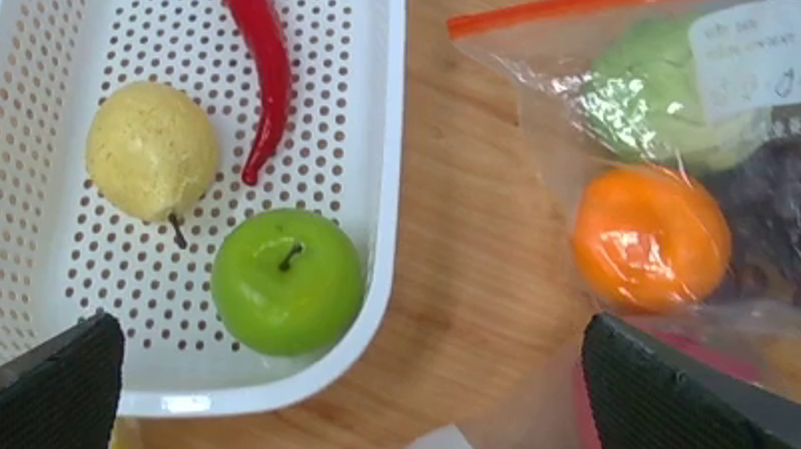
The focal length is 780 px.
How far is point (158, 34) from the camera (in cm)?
53.2
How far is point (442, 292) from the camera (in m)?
0.46
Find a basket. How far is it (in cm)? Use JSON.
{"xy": [102, 4], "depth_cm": 53.7}
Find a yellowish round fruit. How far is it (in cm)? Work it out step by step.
Pixel: (152, 154)
Edge pixels: (100, 110), (203, 192)
Apparent size = √((203 − 100)² + (192 − 110)²) = 132 px
True size ≈ 7.7 cm
Depth = focal length × true size / apparent size = 780 × 7.7 / 132 = 45.5 cm
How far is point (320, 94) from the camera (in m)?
0.51
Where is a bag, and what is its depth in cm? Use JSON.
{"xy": [770, 142], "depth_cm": 39.7}
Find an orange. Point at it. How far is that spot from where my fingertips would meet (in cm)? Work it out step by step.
Where the fingertips would meet: pixel (353, 336), depth ≈ 14.9 cm
Orange: pixel (650, 232), depth ≈ 39.6 cm
Forward = object depth − fingertip depth = 39.6 − 14.9 = 24.7 cm
Right of the fingertips ≈ 15.0 cm
Down from the fingertips ≈ -1.9 cm
Straight-line distance = √(forward² + right² + down²) = √(24.7² + 15.0² + (-1.9)²) = 29.0 cm
